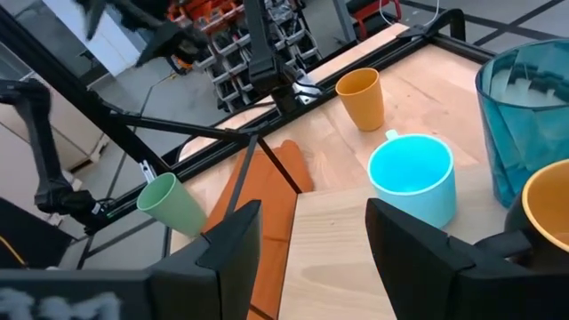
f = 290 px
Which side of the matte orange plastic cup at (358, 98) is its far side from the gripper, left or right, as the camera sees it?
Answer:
right
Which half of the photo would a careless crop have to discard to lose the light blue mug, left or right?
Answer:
right
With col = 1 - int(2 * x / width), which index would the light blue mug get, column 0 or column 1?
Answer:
column 0
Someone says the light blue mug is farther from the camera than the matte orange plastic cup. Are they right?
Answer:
no
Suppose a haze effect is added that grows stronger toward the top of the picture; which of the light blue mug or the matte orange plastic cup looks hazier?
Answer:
the matte orange plastic cup
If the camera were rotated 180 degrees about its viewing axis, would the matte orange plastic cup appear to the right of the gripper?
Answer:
no
